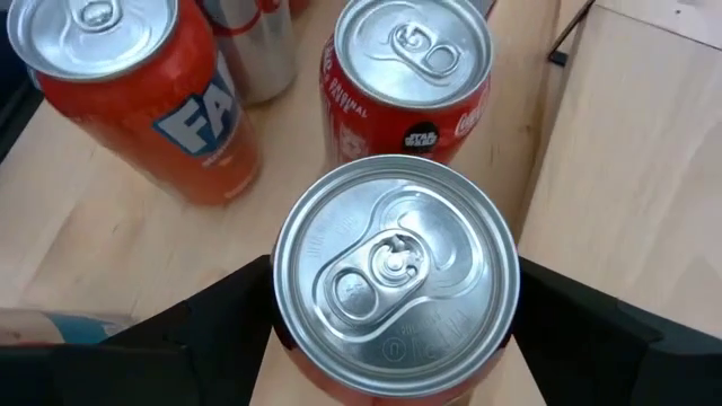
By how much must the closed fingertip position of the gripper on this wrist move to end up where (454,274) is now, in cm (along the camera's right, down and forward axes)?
(1.1, -0.3, -2.9)

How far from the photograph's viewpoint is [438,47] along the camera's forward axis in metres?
0.125

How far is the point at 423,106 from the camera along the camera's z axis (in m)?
0.118

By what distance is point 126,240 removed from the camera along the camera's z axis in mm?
220

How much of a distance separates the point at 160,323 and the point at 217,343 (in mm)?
11

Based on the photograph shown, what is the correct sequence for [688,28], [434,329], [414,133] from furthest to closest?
[688,28], [414,133], [434,329]

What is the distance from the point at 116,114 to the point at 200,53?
37mm

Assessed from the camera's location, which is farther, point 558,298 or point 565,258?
point 565,258

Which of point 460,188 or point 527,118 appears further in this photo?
point 527,118

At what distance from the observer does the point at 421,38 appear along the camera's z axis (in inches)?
5.00

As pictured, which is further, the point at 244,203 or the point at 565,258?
the point at 244,203

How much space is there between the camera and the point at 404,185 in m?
0.089

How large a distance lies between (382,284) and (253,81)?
18.6cm

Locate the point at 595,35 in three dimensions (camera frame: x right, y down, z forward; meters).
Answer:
(0.149, -0.107, 0.227)

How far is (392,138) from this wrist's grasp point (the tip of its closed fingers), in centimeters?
4.6

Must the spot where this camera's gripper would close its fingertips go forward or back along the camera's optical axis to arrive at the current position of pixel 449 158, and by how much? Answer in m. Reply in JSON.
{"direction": "forward", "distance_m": 0.041}

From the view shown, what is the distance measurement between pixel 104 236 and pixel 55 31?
13.6 cm

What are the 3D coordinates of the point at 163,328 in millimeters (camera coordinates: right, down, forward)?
(-34, 21, 63)

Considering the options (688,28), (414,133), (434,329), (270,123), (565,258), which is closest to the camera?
(434,329)

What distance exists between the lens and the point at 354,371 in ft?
0.240

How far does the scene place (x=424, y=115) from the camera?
120 millimetres

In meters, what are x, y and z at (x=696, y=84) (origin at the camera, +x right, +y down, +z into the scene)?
(0.205, -0.074, 0.219)

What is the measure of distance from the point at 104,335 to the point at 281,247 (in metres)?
0.143

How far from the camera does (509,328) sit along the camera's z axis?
7.7 centimetres

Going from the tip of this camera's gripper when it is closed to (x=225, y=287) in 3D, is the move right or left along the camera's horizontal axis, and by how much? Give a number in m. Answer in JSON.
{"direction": "left", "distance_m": 0.040}

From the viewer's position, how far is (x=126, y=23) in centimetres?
12.4

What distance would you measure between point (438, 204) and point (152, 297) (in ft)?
0.634
